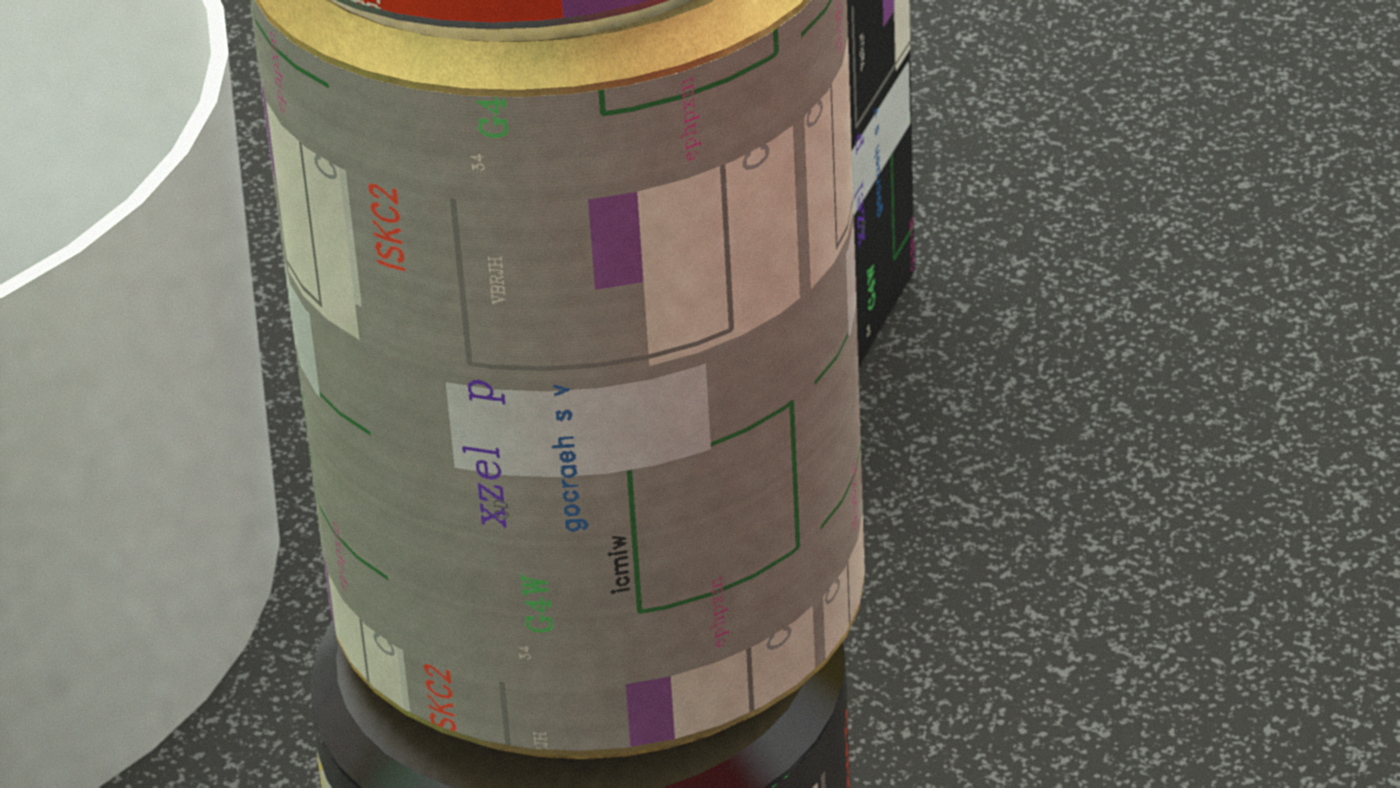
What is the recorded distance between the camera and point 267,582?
0.791 metres

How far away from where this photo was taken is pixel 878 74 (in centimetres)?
82.3

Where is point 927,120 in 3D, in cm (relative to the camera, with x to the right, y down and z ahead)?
(5.3, -6.4, 92.7)

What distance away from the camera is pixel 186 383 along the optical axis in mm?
731

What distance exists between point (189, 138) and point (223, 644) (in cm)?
10.9

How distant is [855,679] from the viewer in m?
0.763

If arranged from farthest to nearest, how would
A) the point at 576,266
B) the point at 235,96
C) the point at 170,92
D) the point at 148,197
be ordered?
1. the point at 235,96
2. the point at 170,92
3. the point at 148,197
4. the point at 576,266

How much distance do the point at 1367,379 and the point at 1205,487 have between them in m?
0.052

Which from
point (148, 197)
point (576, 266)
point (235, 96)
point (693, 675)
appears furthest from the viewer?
point (235, 96)

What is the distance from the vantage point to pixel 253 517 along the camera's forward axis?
30.57 inches

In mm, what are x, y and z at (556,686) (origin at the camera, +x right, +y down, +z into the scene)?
(-19, 38, 514)

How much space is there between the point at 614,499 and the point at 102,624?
25.6 cm

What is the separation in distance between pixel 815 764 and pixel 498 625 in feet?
0.173

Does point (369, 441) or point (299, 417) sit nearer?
point (369, 441)

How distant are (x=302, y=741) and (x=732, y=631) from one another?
0.256 meters

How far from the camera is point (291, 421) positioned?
84.1 centimetres

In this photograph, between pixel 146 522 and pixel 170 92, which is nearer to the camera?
pixel 146 522

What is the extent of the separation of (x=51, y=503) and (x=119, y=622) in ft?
0.119

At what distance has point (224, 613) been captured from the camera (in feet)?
2.518

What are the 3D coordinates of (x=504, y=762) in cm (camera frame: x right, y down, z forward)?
(-2.6, 4.9, 52.6)

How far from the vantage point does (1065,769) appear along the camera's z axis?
739mm

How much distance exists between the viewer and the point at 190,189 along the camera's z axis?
0.717m
